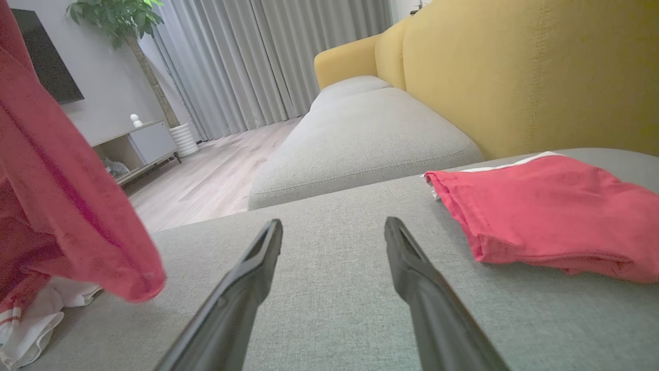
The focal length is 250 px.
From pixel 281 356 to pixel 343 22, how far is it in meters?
3.66

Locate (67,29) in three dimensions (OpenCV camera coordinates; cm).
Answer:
(-235.8, -159.2, 210.9)

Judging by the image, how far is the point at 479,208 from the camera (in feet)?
0.68

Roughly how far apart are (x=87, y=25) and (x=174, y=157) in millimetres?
1460

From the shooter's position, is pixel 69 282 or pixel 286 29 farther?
pixel 286 29

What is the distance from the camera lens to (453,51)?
685 mm

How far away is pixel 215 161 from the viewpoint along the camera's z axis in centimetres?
251.7

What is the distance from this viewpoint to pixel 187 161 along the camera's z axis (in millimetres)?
2813

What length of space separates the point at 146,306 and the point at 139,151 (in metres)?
2.67

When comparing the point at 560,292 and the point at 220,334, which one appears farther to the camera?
the point at 560,292

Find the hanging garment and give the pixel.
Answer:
(67, 206)

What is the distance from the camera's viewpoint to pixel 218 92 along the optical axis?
3.44 m

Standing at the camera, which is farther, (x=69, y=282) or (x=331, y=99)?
(x=331, y=99)

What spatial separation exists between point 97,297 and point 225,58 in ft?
12.23

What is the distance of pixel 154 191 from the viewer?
2.10 m

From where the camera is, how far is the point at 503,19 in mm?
448

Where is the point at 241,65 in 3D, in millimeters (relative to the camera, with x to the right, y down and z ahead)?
(-1147, -1838, 3274)

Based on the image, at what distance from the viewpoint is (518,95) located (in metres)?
0.46
